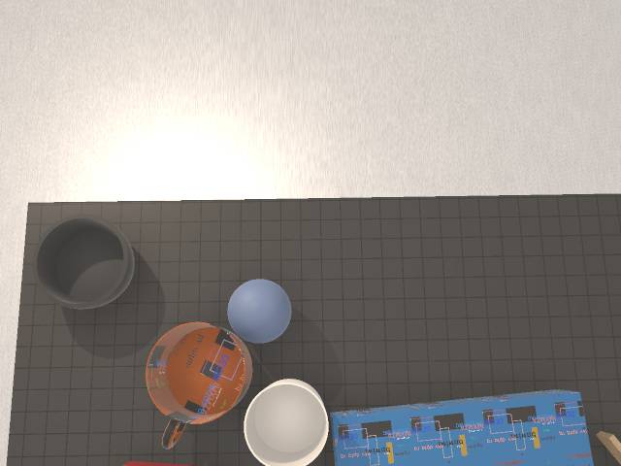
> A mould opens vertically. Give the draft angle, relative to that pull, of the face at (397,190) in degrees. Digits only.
90
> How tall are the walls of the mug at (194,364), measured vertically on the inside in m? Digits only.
0.08
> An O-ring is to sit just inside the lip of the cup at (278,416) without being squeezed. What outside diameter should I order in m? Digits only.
0.07
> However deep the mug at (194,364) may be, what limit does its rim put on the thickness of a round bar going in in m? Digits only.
0.09
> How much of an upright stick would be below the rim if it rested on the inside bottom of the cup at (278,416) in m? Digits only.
0.09
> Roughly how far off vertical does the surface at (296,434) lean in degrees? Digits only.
90
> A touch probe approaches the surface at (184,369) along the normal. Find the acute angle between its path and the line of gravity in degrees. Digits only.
0
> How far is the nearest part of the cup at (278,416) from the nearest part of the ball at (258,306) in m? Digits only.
0.04
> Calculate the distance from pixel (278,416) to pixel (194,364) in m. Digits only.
0.11
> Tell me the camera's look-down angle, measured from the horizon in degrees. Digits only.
78
